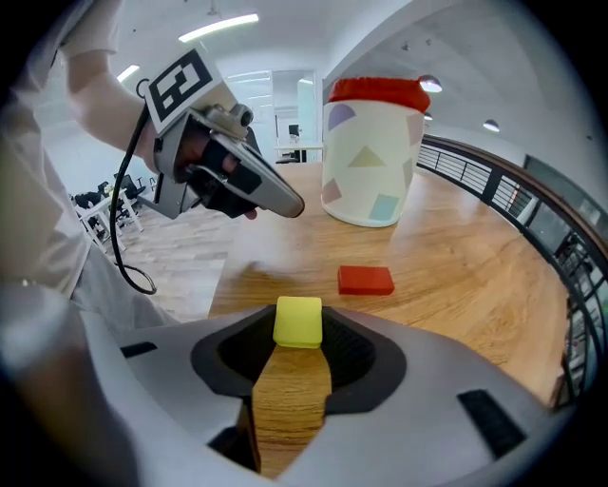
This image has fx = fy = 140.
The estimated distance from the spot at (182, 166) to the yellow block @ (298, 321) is six inches.
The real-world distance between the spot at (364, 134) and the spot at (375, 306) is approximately nine inches.
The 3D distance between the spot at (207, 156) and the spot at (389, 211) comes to eleven inches.
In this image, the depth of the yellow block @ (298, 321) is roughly four inches.
